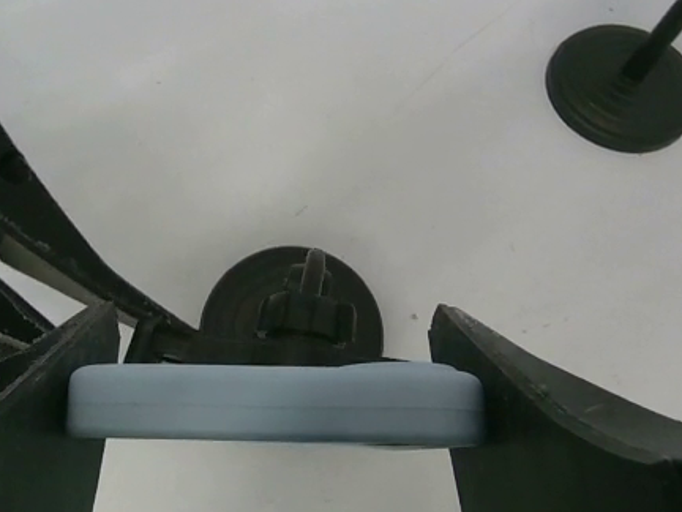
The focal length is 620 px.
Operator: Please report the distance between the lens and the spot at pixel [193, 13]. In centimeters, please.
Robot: About 48.5 cm
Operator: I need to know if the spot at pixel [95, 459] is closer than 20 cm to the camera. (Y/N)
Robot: Y
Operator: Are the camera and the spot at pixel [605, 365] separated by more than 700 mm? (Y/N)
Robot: N
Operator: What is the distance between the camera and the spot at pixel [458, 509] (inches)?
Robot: About 14.3 in
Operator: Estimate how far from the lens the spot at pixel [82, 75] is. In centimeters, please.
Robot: About 45.4 cm
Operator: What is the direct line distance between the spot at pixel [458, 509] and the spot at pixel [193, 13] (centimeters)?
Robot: About 40.7 cm
